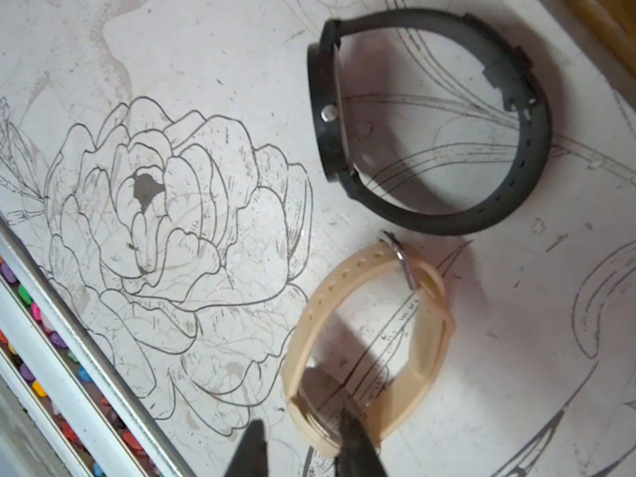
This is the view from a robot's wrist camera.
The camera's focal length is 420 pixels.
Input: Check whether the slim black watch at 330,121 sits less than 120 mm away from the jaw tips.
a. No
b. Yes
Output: b
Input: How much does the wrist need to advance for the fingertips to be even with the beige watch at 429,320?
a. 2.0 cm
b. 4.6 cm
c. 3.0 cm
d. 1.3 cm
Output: b
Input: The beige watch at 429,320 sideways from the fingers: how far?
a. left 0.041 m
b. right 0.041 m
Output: b
